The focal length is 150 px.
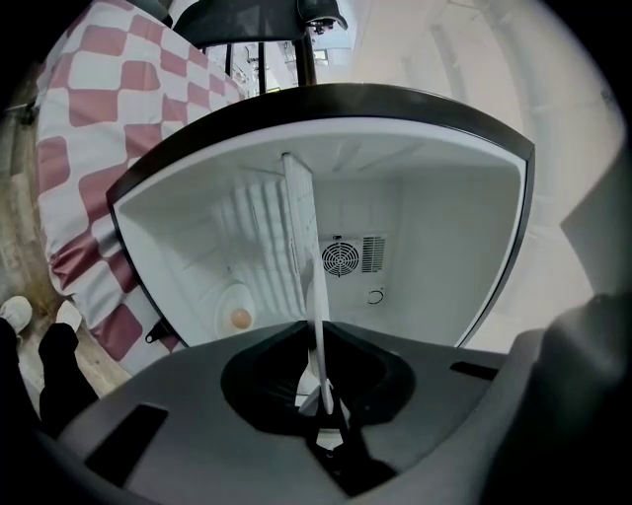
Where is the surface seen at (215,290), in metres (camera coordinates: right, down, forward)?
(-0.194, 0.078, 0.254)

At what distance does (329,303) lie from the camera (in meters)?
0.372

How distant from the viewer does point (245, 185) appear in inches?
10.38

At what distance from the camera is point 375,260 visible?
1.032 feet

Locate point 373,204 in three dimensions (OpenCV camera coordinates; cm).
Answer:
(11.2, -8.8, 26.6)

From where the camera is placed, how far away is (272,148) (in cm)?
9.1

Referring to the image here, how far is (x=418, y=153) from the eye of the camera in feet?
0.282

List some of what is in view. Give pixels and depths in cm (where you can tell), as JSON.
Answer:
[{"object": "plate", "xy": [317, 316]}, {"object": "round fan grille", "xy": [340, 257], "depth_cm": 30.7}, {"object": "wire shelf", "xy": [265, 248]}]

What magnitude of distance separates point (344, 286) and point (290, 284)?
0.130 m

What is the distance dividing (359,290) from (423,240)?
0.630ft

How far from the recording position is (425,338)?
0.197 metres

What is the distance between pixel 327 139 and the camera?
0.284ft

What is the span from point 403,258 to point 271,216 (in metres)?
0.282

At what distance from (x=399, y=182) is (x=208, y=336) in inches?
18.13

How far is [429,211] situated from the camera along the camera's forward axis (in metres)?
0.187

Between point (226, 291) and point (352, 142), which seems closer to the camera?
point (352, 142)

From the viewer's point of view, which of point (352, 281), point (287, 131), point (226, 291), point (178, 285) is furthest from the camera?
point (352, 281)

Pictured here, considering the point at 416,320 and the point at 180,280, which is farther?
the point at 416,320
